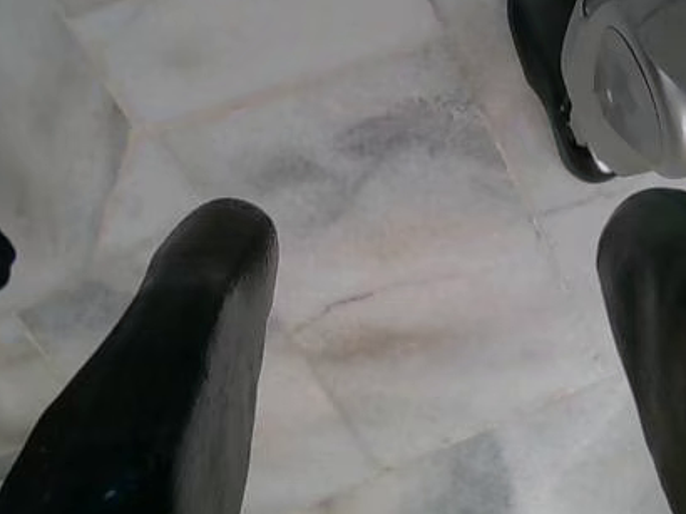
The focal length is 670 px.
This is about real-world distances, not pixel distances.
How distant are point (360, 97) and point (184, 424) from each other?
0.560 meters

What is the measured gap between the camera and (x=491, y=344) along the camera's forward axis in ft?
2.249

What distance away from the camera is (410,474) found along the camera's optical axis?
0.760m

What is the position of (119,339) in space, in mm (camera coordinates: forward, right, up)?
(73, -24, -9)

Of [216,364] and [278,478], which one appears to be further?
[278,478]

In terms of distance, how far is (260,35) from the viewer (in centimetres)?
58.4

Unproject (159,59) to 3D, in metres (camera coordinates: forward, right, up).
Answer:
(0.590, -0.162, 0.175)

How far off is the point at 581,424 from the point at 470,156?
0.324m

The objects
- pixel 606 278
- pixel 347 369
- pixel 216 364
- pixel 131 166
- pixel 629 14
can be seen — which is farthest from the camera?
pixel 347 369

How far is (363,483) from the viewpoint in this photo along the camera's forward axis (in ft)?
2.528

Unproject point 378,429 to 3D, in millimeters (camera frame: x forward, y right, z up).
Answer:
(738, 41, -188)

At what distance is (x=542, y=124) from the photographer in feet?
1.945

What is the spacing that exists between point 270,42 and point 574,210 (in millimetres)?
323

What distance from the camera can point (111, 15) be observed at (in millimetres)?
580

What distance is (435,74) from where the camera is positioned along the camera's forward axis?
58.4 cm

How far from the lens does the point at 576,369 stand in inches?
27.03

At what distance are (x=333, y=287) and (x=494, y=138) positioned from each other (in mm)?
217

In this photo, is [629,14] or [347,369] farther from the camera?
[347,369]

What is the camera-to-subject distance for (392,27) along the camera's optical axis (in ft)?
1.866

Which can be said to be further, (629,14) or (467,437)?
(467,437)

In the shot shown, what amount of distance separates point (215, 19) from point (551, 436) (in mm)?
547

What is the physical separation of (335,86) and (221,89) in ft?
0.338

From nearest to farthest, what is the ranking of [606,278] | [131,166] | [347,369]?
[606,278]
[131,166]
[347,369]
